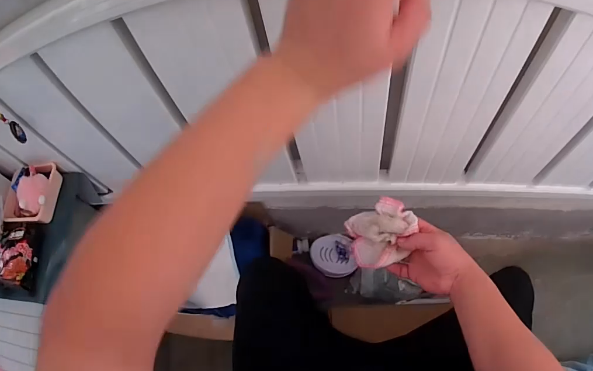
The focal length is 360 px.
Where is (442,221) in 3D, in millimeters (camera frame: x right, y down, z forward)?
(404, 96, 934)

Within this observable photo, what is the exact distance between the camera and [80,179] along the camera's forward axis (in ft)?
2.207

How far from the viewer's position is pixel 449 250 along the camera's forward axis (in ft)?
1.481

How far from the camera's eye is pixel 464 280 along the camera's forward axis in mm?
432

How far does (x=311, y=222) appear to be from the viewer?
1071 mm

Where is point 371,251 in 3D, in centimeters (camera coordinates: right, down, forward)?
(11.4, 10.1, 53.3)

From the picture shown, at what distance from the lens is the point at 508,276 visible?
60.3 centimetres

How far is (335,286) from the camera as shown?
3.659ft

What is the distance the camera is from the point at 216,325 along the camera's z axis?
892 mm

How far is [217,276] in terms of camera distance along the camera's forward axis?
904mm

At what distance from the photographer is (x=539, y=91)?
38.3 centimetres

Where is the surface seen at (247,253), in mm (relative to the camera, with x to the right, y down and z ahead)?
(-134, 175, 938)
